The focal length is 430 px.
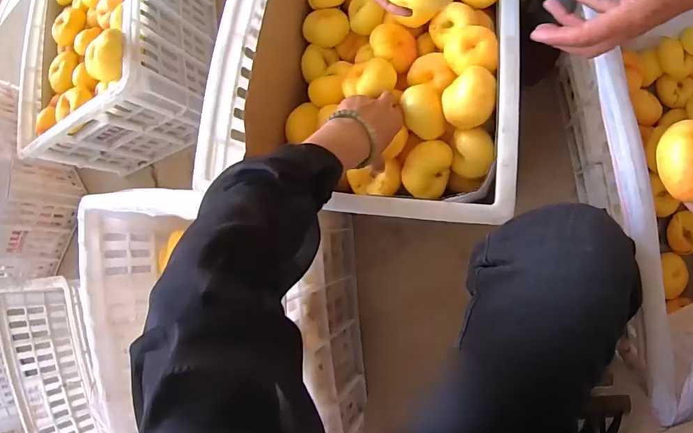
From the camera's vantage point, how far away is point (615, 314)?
27.4cm

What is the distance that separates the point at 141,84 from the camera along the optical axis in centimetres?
58.5

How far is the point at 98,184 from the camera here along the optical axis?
3.063ft

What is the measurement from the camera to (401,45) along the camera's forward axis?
1.875 feet

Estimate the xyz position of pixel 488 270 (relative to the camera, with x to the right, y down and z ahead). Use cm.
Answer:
(10.8, 4.3, 31.8)

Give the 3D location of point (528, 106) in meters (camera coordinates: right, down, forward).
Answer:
(0.288, -0.175, 0.622)

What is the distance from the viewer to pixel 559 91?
1.967 feet

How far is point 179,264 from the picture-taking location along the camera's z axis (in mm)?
266

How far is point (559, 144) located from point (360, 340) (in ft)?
1.528

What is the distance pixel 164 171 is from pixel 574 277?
846 millimetres

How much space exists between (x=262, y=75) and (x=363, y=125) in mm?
208

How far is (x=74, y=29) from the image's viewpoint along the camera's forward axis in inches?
25.96

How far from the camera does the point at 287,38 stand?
593 millimetres

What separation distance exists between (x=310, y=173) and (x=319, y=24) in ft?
1.178

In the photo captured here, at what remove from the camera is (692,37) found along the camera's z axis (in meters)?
0.437

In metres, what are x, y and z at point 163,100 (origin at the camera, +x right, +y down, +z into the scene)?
(-0.310, -0.178, 0.644)
